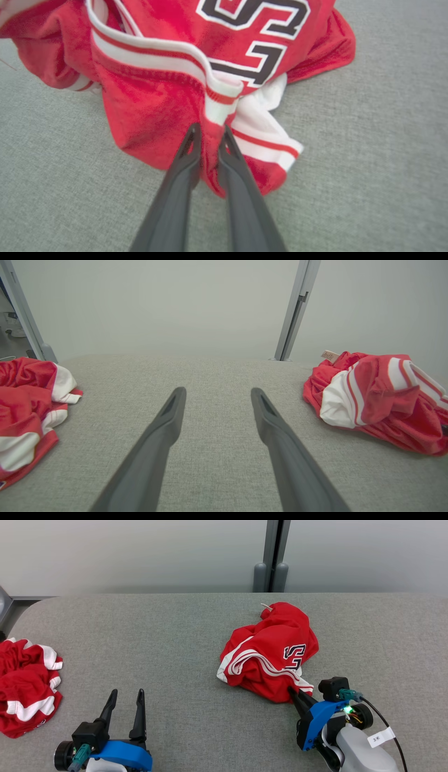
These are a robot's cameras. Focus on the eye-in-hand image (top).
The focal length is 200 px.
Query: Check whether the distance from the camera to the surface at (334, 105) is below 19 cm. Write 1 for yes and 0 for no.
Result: 1
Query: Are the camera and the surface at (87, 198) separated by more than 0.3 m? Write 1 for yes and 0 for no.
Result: 0
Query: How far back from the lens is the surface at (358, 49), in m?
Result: Estimated at 0.168 m.
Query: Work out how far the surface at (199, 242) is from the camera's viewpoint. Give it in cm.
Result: Estimated at 10.6 cm.
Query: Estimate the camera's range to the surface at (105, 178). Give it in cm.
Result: 13.0 cm, roughly.
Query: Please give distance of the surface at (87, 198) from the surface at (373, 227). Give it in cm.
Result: I get 16.3 cm.
